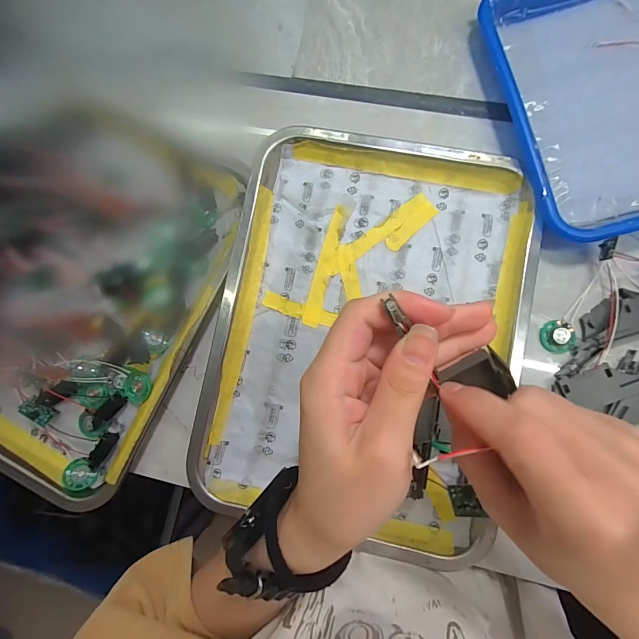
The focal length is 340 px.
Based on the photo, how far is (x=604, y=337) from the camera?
0.957ft

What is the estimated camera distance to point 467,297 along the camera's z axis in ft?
1.025

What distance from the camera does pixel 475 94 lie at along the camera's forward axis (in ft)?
1.095

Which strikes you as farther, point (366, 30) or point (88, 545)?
point (88, 545)

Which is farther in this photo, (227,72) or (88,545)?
(88,545)

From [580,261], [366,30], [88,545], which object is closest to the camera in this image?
[580,261]

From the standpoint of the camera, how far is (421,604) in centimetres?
24.3

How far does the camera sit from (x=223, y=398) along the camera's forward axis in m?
0.311

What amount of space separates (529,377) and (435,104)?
0.900 feet

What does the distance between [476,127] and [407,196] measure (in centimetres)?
9.7

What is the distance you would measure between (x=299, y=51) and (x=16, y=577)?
1.736 meters

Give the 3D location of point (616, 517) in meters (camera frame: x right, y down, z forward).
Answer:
(0.099, 0.066, 0.114)

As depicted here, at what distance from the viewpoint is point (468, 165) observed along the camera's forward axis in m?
0.310

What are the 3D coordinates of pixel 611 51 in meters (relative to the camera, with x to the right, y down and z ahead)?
(0.267, -0.245, 0.314)

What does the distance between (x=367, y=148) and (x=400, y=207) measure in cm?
6.2

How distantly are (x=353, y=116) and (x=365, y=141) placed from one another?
48mm

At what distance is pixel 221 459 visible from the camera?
1.023 feet

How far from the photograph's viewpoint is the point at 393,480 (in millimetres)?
135

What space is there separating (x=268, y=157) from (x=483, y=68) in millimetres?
226

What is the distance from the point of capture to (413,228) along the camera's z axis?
321 mm

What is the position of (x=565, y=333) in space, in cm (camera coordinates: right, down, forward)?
(21.3, 1.2, 29.7)

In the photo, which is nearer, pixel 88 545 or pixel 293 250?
pixel 293 250

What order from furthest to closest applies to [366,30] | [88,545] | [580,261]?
[88,545], [366,30], [580,261]
